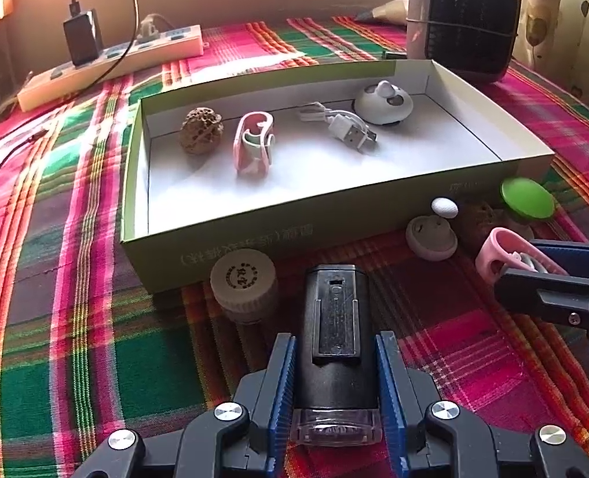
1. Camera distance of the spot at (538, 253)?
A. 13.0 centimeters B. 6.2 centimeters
A
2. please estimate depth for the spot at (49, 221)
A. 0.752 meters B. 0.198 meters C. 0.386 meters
B
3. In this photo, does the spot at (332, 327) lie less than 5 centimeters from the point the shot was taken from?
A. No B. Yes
A
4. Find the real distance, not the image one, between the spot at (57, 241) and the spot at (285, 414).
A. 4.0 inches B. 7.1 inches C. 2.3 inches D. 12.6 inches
B
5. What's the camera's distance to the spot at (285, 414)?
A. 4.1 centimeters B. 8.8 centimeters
B
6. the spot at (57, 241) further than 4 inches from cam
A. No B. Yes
B
